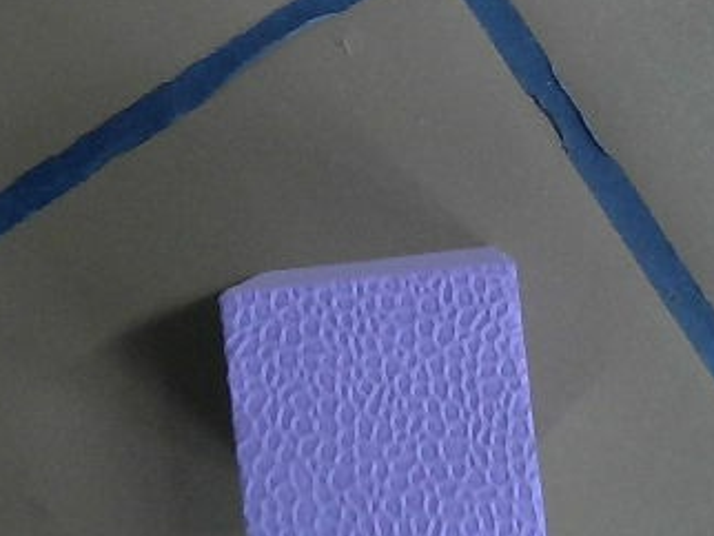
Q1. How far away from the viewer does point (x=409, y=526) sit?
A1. 20.9 centimetres.

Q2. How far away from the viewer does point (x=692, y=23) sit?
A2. 25.6 centimetres.

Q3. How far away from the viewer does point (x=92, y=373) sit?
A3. 27.2 centimetres.

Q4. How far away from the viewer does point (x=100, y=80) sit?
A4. 26.6 centimetres.

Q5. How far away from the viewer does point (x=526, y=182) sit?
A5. 26.2 centimetres.

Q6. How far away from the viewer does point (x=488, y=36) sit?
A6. 26.0 centimetres.

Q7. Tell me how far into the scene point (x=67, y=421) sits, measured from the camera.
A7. 27.3 centimetres.

